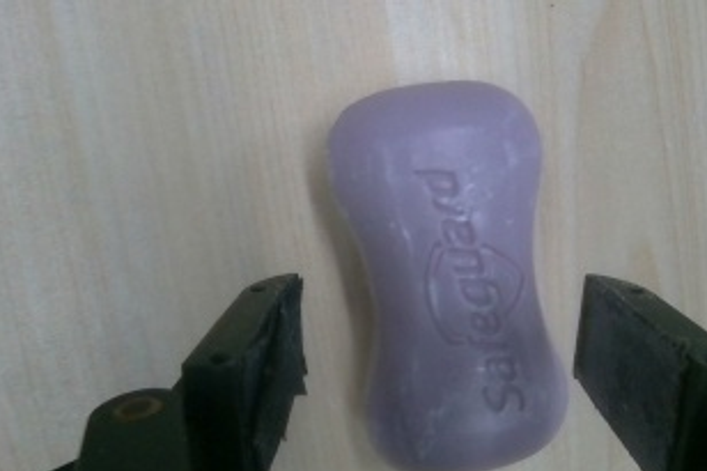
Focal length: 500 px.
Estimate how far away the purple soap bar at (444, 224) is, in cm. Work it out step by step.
Physical size ≈ 8.8 cm
Opposite edges: (425, 86), (479, 469)
Size in pixels = √((479 − 425)² + (469 − 86)²) = 387 px
Depth = focal length × physical size ÷ size in pixels = 500 × 8.8 ÷ 387 = 11.4 cm
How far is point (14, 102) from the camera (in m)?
0.121
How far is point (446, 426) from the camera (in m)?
0.112
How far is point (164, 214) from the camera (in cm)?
13.0
